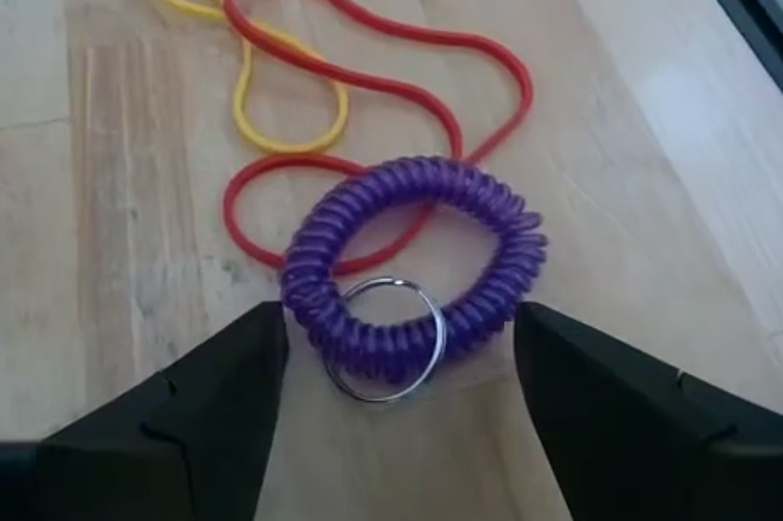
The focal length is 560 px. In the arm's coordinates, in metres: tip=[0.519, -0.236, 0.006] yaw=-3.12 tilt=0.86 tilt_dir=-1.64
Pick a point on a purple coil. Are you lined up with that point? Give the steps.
Purple coil: at (382, 353)
Spot straight below the gripper: (394, 320)
Gap right in the image ≈ -0.002 m
Gap up in the image ≈ -0.007 m
Image right, in the arm's axes = (cos(yaw), sin(yaw)) = (cos(-3.12), sin(-3.12)) = (-1.000, -0.022)
Image up, in the arm's axes = (-sin(yaw), cos(yaw)) = (0.022, -1.000)
Move = gap right × image right + gap up × image up = -0.002 × (-1.000, -0.022) + (-0.007) × (0.022, -1.000) = (0.002, 0.007) m
Goal = tip + move = (0.519, -0.236) + (0.002, 0.007) = (0.521, -0.229) m
Length of the move = √(0.002² + 0.007²) = 0.007 m
Lined up (within 0.02 m)? 0.007 < 0.02, so yes
